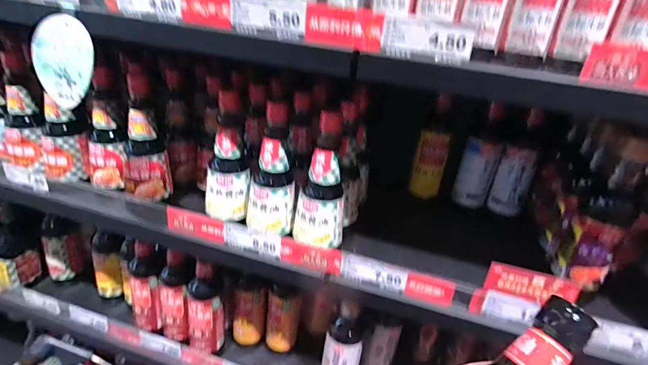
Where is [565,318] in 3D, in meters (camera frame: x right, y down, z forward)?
(0.154, 0.087, 0.234)

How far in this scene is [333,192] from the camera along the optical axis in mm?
511

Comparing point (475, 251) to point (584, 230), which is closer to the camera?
point (584, 230)

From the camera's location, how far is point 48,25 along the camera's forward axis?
405 mm

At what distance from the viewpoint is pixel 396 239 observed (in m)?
0.717

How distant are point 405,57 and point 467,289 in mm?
297

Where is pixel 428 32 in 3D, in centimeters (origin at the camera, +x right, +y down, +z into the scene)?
(10.5, -15.0, 36.6)

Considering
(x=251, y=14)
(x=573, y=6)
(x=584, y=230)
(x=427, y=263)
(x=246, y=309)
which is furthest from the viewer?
(x=246, y=309)

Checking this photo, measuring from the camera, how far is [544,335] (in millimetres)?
235

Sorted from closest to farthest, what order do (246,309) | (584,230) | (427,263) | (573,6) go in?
1. (573,6)
2. (584,230)
3. (427,263)
4. (246,309)

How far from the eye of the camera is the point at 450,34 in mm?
361

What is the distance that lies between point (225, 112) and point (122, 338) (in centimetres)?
52.2

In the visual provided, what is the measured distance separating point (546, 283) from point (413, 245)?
293mm

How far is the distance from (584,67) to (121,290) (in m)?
0.869

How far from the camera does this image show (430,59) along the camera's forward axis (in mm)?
375

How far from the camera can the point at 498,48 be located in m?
0.379

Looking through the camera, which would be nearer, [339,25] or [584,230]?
[339,25]

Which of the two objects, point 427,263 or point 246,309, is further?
point 246,309

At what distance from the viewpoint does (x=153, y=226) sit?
22.10 inches

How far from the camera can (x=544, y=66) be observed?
0.366 m

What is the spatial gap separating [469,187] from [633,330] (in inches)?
12.44

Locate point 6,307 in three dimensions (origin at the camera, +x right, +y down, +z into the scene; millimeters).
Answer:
(-695, 274, 800)

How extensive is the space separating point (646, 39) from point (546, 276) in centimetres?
26.2
